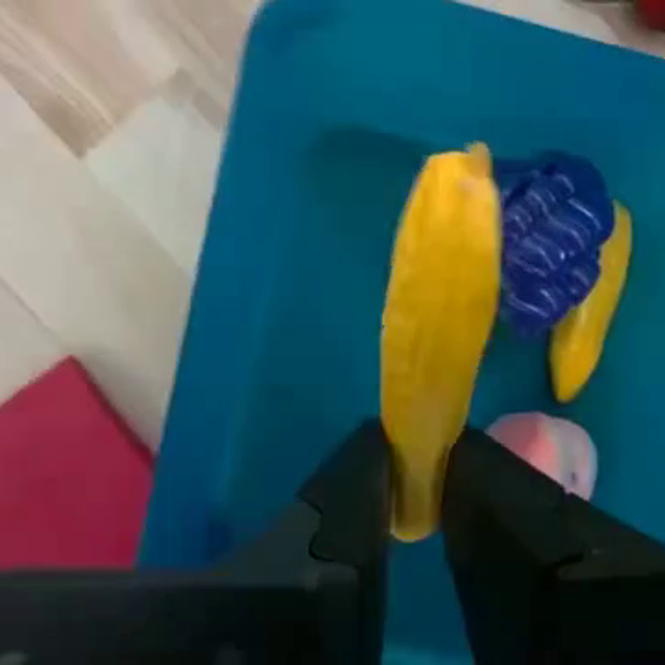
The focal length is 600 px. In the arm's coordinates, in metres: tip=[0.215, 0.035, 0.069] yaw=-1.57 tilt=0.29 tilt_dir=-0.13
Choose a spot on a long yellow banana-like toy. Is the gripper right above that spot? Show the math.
Long yellow banana-like toy: at (436, 314)
Going straight down, the gripper lands at: (376, 372)
Offset right in the image ≈ -0.001 m
Offset up in the image ≈ 0.023 m
Image right, in the arm's axes = (cos(yaw), sin(yaw)) = (cos(-1.57), sin(-1.57)) = (0.001, -1.000)
Image up, in the arm's axes = (-sin(yaw), cos(yaw)) = (1.000, 0.001)
Move = offset right × image right + offset up × image up = -0.001 × (0.001, -1.000) + 0.023 × (1.000, 0.001) = (0.023, 0.001) m
New position = tip + move = (0.215, 0.035) + (0.023, 0.001) = (0.238, 0.036) m
Distance to move = √(0.023² + 0.001²) = 0.023 m
Lined up (within 0.02 m)? 0.023 ≥ 0.02, so no
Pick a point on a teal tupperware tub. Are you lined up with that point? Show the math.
Teal tupperware tub: at (318, 351)
Going straight down, the gripper lands at: (376, 372)
Offset right in the image ≈ -0.019 m
Offset up in the image ≈ 0.007 m
Image right, in the arm's axes = (cos(yaw), sin(yaw)) = (cos(-1.57), sin(-1.57)) = (0.001, -1.000)
Image up, in the arm's axes = (-sin(yaw), cos(yaw)) = (1.000, 0.001)
Move = offset right × image right + offset up × image up = -0.019 × (0.001, -1.000) + 0.007 × (1.000, 0.001) = (0.007, 0.019) m
New position = tip + move = (0.215, 0.035) + (0.007, 0.019) = (0.222, 0.054) m
Distance to move = √(0.007² + 0.019²) = 0.02025 m
Lined up (within 0.02 m)? 0.02025 ≥ 0.02, so no
